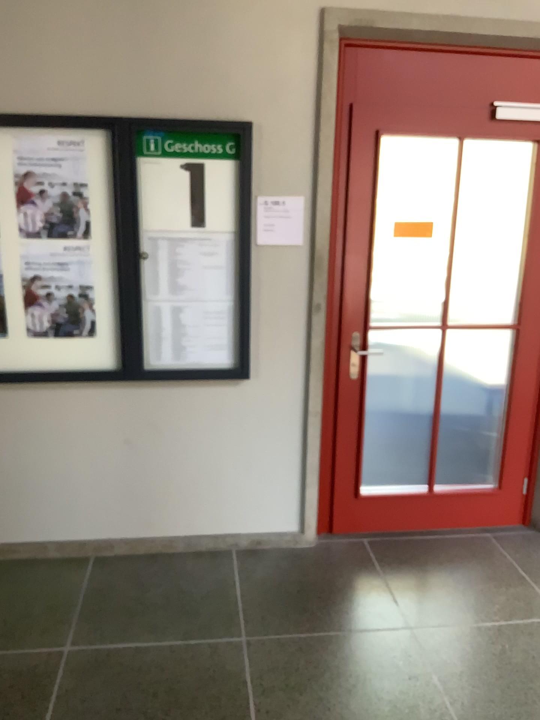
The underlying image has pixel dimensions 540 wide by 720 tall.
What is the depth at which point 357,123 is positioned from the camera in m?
2.73

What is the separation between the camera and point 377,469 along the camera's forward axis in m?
3.13

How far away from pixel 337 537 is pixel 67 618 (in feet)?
4.37

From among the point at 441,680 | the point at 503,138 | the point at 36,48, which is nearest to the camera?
the point at 441,680

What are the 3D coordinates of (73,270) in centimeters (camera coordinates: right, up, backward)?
(-86, 36, -266)

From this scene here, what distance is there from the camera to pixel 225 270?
8.99 ft

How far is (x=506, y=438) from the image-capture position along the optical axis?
125 inches

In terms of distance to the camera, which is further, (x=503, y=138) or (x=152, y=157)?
(x=503, y=138)

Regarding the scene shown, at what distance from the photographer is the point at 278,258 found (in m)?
2.76

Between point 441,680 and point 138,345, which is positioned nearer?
point 441,680

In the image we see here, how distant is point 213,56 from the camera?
253 centimetres

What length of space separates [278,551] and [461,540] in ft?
3.17

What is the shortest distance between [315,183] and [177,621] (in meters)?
1.93

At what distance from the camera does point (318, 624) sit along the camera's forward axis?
2473 millimetres

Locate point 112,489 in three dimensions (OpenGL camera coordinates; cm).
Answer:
(-75, -66, -292)

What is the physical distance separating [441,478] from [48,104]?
2580mm

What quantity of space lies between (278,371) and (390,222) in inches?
34.4

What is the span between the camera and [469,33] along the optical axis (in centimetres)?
264

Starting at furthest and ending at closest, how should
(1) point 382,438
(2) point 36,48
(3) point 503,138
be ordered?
(1) point 382,438, (3) point 503,138, (2) point 36,48

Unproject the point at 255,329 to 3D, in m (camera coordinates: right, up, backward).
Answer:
(-0.06, 0.11, -2.82)

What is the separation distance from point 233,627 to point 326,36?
2.46 metres

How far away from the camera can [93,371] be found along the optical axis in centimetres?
276

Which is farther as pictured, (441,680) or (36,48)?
(36,48)
